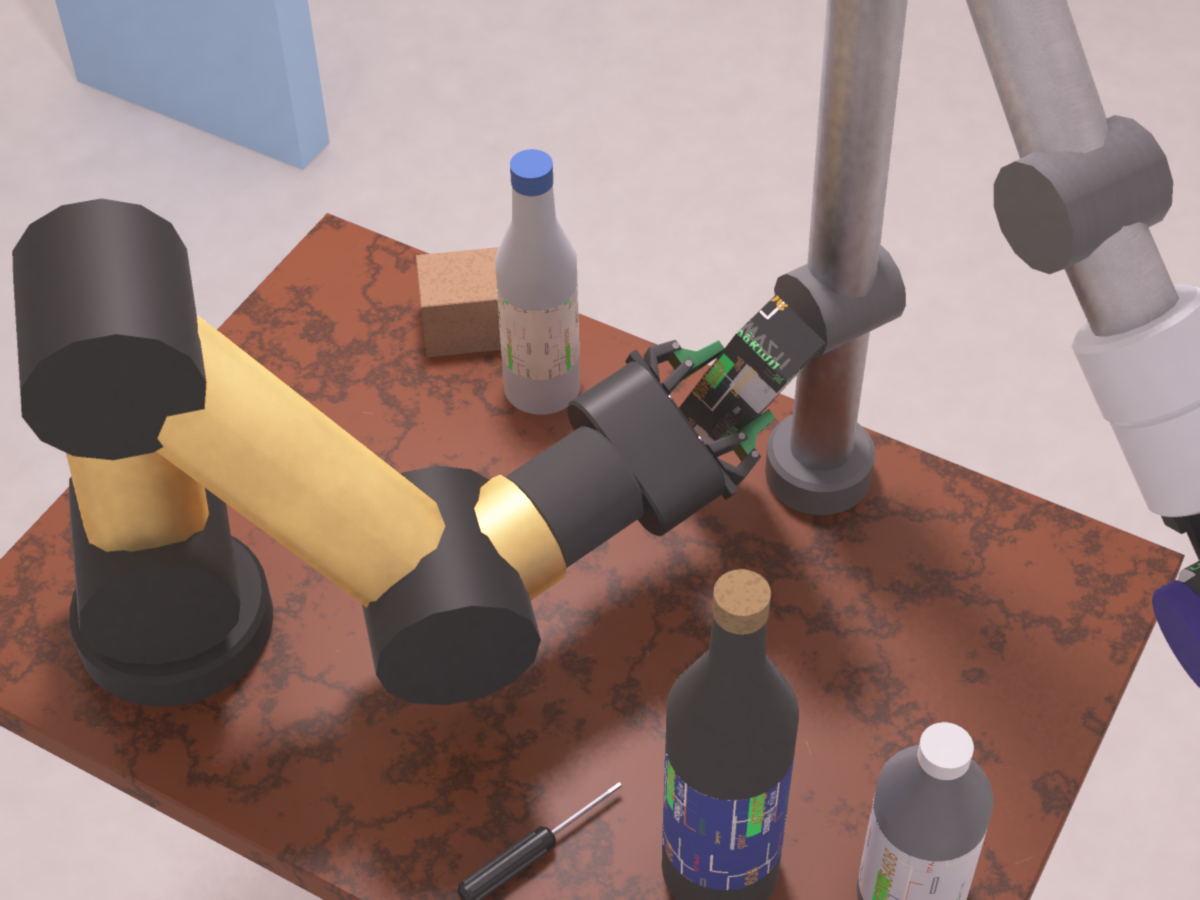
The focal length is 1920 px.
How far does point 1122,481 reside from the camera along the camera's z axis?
8.650 ft

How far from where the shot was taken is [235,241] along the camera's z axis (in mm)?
2958

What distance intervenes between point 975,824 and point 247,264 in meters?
2.027

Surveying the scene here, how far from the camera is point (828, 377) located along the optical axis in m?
1.330

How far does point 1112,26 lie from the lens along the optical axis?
327.7 cm

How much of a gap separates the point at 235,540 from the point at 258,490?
0.763 ft

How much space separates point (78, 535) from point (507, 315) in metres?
0.351

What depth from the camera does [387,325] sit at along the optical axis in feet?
5.101

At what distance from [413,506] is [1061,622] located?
482 mm

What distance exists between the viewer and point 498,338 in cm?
152.5

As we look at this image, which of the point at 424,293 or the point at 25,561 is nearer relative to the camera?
the point at 25,561

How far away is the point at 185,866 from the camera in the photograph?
2.274 m

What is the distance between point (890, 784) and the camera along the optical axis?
44.19 inches

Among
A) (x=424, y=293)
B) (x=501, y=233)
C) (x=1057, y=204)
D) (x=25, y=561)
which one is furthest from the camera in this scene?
(x=501, y=233)

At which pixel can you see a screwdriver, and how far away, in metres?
[518,857], 1.228 metres

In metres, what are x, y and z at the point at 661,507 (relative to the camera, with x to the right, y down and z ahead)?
(0.040, 0.038, 1.254)

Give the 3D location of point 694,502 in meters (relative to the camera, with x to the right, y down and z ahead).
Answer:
(0.062, 0.035, 1.266)

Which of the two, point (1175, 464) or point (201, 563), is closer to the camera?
point (1175, 464)
